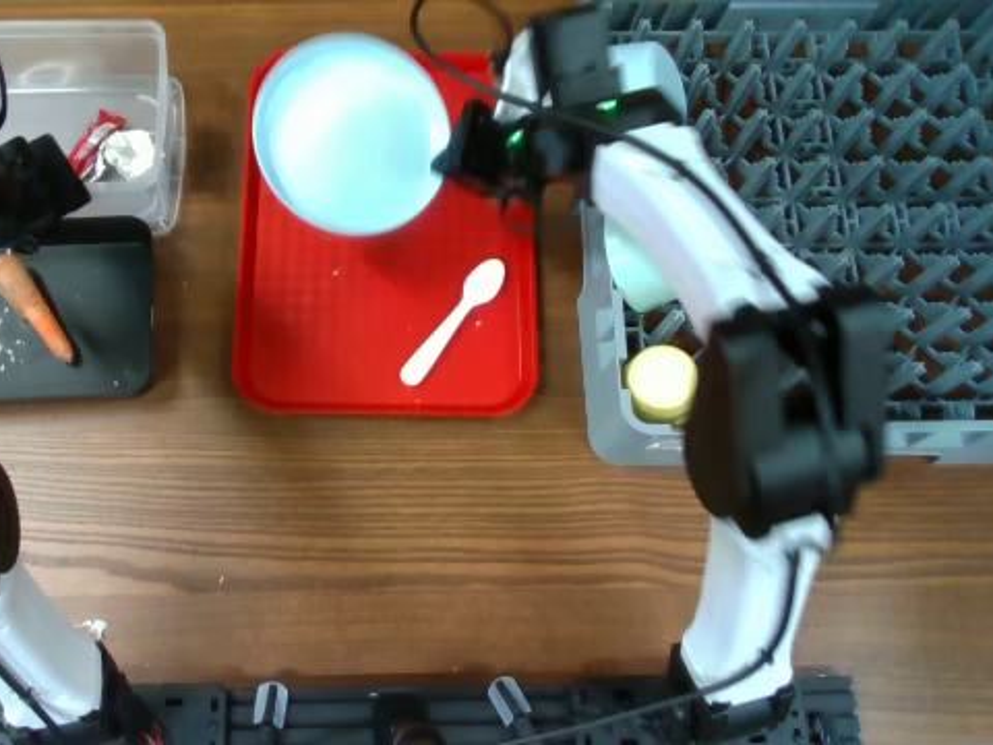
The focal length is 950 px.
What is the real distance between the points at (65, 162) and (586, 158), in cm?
42.5
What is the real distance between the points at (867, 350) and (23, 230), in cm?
61.2
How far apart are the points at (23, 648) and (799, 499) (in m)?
0.464
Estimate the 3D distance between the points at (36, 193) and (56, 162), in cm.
3.9
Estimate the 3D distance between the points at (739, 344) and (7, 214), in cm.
53.4
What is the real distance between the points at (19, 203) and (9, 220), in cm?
1.5
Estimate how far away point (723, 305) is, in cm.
51.6
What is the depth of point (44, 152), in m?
0.790
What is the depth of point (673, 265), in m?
0.579
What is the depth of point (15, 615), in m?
0.566
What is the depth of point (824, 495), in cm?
52.0
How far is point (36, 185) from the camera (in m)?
0.762
